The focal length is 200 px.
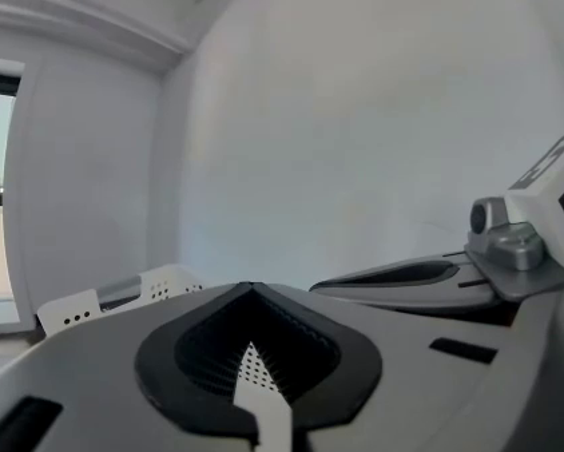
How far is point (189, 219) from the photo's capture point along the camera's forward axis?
1076 millimetres

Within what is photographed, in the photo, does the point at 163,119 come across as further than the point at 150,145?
No

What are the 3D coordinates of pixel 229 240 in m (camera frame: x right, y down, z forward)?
(-0.241, 0.069, 0.919)

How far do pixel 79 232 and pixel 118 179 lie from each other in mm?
474

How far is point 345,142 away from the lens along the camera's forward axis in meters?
0.594

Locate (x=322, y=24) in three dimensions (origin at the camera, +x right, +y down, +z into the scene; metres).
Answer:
(0.188, -0.734, 0.528)

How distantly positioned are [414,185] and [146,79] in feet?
6.004

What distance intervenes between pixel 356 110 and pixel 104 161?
1.556 m

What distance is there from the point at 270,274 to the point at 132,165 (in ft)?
4.268

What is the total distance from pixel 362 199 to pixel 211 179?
28.46 inches

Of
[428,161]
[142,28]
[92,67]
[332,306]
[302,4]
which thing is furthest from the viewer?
[92,67]

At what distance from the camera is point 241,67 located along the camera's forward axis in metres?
0.748

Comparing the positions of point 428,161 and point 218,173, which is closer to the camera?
point 428,161

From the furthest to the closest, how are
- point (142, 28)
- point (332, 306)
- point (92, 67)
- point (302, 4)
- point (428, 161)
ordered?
1. point (92, 67)
2. point (142, 28)
3. point (302, 4)
4. point (428, 161)
5. point (332, 306)

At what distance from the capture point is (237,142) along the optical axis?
32.27 inches

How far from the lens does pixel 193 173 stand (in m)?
1.015

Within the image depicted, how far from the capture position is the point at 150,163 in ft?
4.320

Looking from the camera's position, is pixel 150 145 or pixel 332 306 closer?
pixel 332 306

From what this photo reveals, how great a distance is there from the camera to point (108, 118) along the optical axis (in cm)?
96.1

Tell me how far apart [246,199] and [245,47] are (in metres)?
0.749

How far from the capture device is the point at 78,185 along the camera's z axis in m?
0.923

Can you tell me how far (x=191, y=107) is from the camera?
972mm

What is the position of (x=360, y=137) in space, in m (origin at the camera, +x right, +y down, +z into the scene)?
(0.247, -0.262, 0.569)
